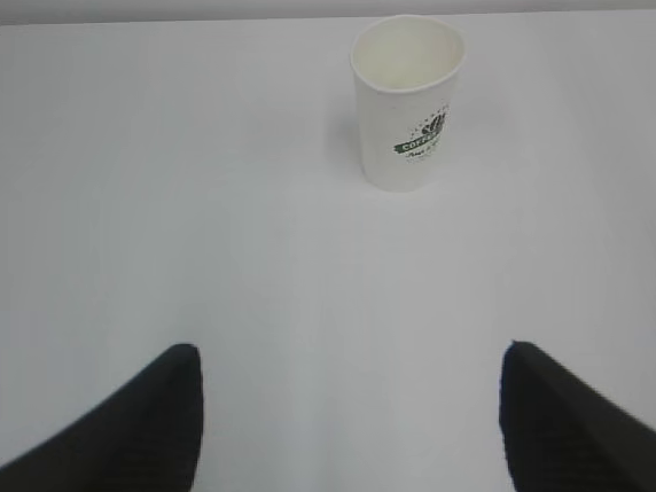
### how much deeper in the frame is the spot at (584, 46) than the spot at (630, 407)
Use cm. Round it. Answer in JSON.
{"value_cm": 23}

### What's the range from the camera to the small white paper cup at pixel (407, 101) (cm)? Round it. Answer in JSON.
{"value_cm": 38}

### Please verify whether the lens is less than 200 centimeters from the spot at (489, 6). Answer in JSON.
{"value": true}

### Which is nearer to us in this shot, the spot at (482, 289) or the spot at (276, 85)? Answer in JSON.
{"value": "spot at (482, 289)"}

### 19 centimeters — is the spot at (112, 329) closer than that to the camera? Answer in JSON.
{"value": false}

